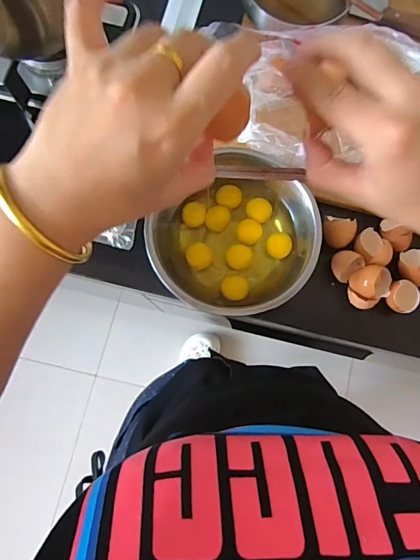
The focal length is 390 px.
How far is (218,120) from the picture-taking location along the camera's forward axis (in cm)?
23.5

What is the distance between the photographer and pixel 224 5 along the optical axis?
0.629 m

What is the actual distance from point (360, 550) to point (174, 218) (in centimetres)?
41.9

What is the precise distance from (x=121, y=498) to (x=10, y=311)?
11.7cm

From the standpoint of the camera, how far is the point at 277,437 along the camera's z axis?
0.758 ft

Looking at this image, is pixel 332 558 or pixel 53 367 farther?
pixel 53 367

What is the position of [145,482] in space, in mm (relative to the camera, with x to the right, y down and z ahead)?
(-33, 105, 204)

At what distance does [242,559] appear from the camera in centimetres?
16.9

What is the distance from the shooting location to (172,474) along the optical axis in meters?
0.207

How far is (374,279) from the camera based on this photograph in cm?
47.6

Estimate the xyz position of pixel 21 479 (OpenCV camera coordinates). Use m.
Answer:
(-0.519, 0.554, 1.124)

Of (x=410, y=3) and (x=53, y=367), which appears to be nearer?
(x=410, y=3)

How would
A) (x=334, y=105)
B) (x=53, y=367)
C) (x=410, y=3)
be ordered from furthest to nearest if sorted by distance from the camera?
(x=53, y=367) → (x=410, y=3) → (x=334, y=105)

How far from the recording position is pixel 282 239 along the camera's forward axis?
51.3 centimetres

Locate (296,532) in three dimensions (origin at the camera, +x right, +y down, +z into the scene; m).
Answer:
(0.041, 0.118, 0.178)

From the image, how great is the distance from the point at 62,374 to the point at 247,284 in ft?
2.942

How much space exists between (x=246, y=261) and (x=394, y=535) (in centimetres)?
37.1

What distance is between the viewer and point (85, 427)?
1.215 m

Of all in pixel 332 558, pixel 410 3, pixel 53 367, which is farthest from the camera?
pixel 53 367

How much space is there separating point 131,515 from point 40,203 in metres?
0.154

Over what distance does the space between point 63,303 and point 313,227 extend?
928 millimetres

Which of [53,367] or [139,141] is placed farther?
[53,367]

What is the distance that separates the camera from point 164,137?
0.576ft
